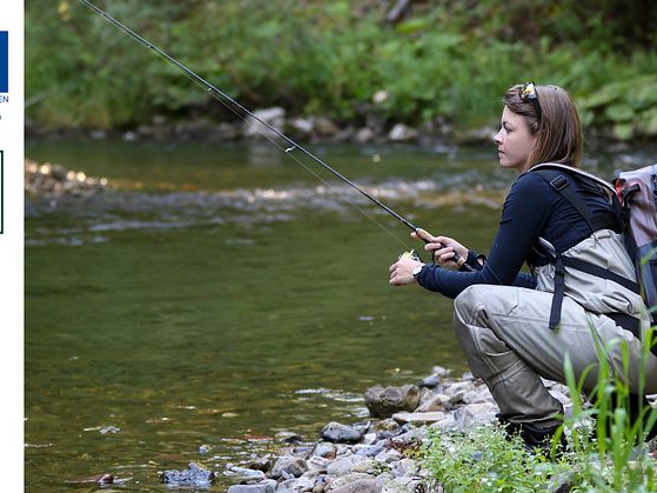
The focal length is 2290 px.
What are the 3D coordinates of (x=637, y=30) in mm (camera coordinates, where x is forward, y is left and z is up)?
(40962, -5528, 3867)

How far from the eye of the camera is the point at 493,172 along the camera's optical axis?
88.8 ft

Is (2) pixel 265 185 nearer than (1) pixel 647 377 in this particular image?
No

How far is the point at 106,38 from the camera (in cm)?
3972

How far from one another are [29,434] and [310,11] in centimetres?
3552

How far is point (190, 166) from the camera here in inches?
1149

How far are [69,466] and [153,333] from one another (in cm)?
428

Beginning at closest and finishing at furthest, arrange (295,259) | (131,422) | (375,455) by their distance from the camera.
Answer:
1. (375,455)
2. (131,422)
3. (295,259)

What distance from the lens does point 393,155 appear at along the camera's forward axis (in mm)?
30905

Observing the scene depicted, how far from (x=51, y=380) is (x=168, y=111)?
28704mm

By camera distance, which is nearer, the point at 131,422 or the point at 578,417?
the point at 578,417

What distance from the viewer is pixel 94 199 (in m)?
23.6

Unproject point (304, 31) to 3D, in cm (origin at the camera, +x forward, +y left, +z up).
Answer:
(4022, 41, 377)

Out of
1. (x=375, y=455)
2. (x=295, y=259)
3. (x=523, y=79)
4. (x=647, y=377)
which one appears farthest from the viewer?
(x=523, y=79)

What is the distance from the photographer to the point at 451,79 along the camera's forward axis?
37.0 metres

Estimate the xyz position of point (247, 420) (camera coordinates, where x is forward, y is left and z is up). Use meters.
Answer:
(9.54, 0.34, -0.72)

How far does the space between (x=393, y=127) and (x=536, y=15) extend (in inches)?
323

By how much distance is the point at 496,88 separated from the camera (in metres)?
36.2

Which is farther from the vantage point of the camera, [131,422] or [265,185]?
[265,185]

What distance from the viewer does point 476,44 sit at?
4097 cm

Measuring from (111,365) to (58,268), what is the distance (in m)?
5.37

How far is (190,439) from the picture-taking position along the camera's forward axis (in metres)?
9.05

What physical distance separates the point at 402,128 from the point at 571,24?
7.86 metres
